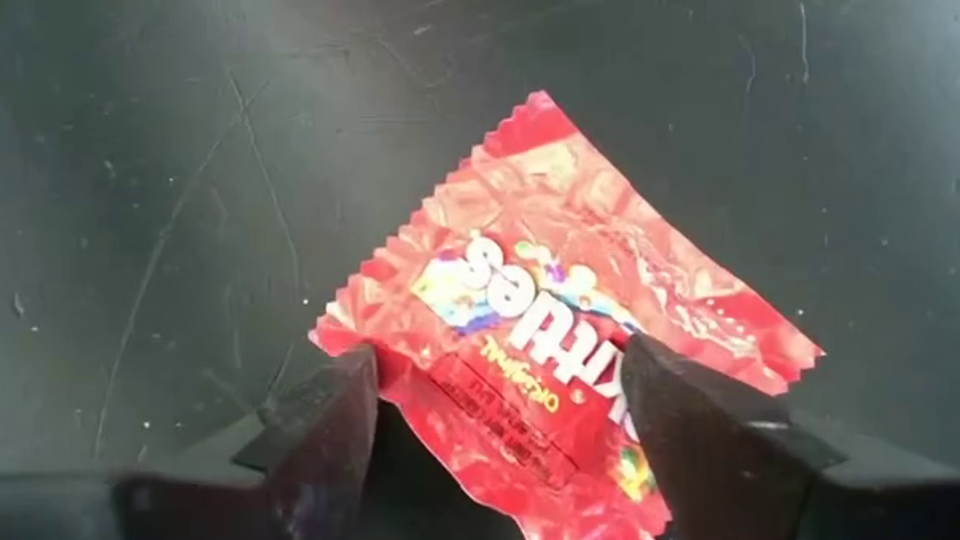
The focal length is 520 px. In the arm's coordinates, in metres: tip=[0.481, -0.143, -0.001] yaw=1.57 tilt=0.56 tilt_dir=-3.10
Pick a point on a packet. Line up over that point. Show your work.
Packet: pixel (556, 351)
Spot straight below the gripper: (501, 371)
Gap right in the picture ≈ 0.011 m
Gap up in the picture ≈ 0.004 m
Picture right, in the arm's axes = (cos(yaw), sin(yaw)) = (cos(1.57), sin(1.57)) = (0.001, 1.000)
Picture up, in the arm's axes = (-sin(yaw), cos(yaw)) = (-1.000, 0.001)
Move = gap right · picture right + gap up · picture up = 0.011 · (0.001, 1.000) + 0.004 · (-1.000, 0.001) = (-0.004, 0.011) m
Target = tip + move = (0.481, -0.143) + (-0.004, 0.011) = (0.477, -0.132) m
Length of the move = √((-0.004)² + 0.011²) = 0.012 m
Lined up to begin with (within 0.02 m)? 0.012 < 0.02, so yes
